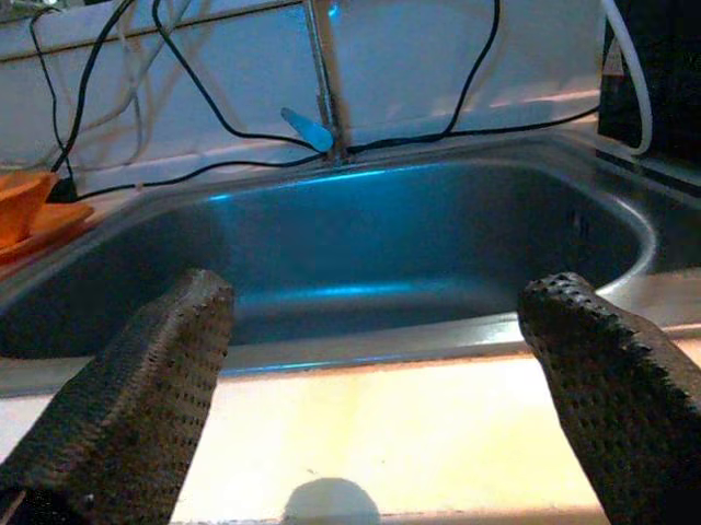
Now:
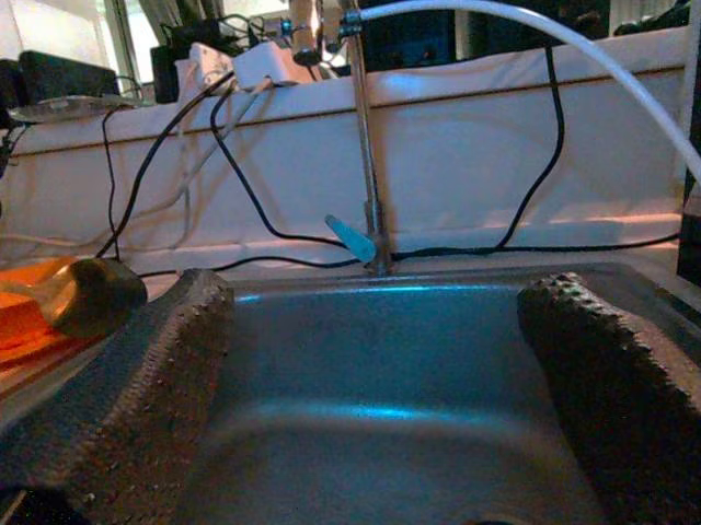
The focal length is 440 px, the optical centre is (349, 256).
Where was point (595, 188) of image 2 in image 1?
[529, 69]
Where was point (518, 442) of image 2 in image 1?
[472, 298]
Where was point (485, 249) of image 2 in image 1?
[434, 136]
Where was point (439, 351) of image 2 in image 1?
[399, 229]
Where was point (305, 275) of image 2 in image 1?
[267, 173]
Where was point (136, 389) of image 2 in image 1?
on the gripper
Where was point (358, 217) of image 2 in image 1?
[313, 110]
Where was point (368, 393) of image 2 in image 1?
[337, 275]
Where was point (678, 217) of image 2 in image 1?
[599, 91]
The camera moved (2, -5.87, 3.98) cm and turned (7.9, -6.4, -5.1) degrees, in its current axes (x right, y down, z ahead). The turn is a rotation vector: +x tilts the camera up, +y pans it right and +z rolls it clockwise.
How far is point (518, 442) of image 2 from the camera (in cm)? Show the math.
In image 1: (472, 298)
Lens distortion: small
Without the rotation = (472, 298) rotated by (-7.9, 6.4, 5.1) degrees = (523, 377)
Shift in y = 377 - 442 = -65 px
Pixels from centre = 377 - 256 = 121 px
Depth = (focal length × move down - pixels from centre × move ahead) / shift = (440 × (-5.87) - 121 × 3.98) / (-65) = (-2582.8 - 481.58) / (-65) = -3064.38 / (-65) = 47.1 cm
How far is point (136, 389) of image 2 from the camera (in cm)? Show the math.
In image 1: it moves with the camera, so can't triangulate
Depth by eye ≈ 6.0 cm
